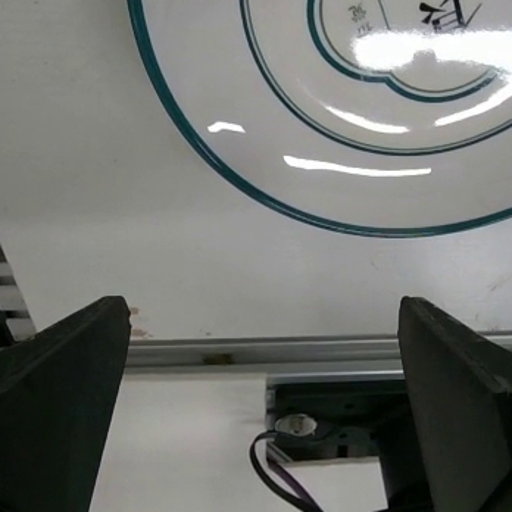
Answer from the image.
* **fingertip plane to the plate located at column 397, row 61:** 0.10m.
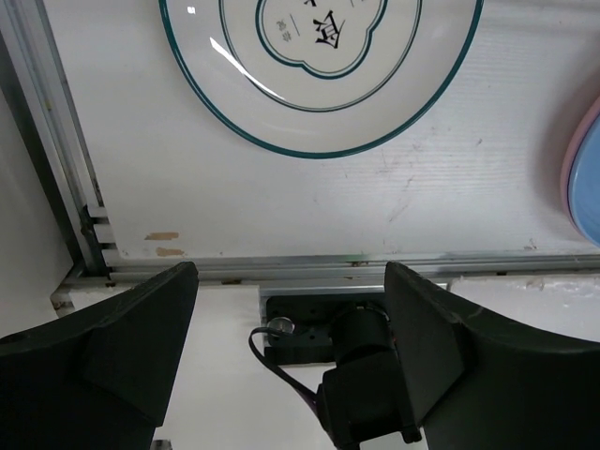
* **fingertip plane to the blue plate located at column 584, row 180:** 0.15m.
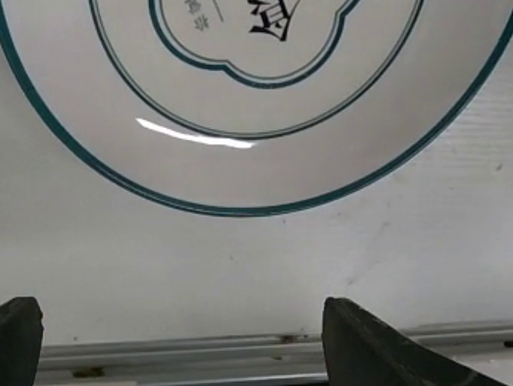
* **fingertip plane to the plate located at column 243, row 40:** 0.13m.
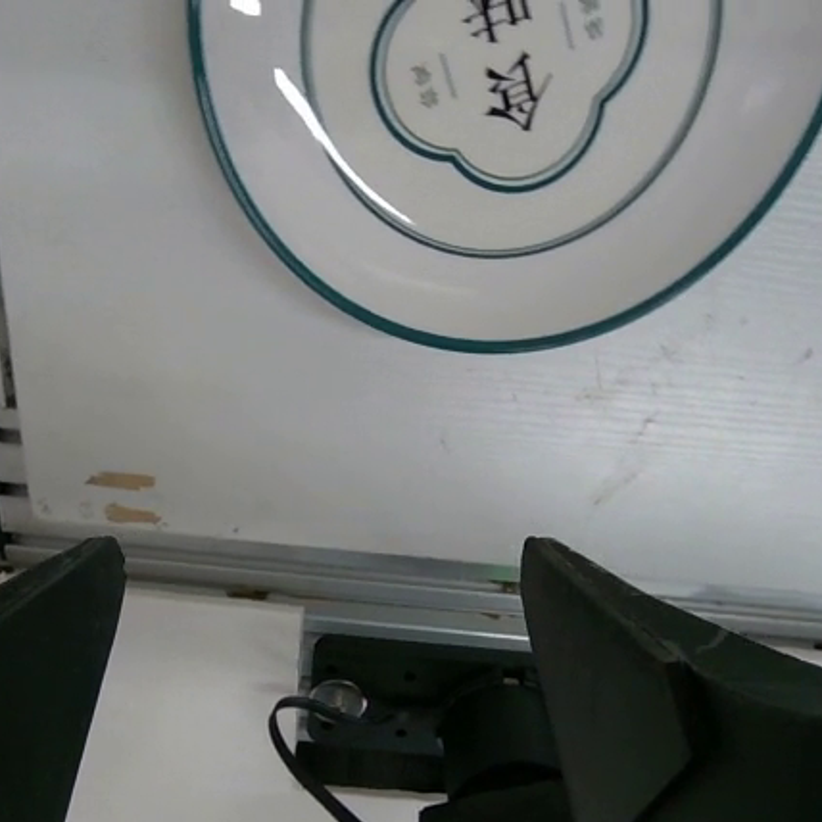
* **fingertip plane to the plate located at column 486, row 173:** 0.16m.
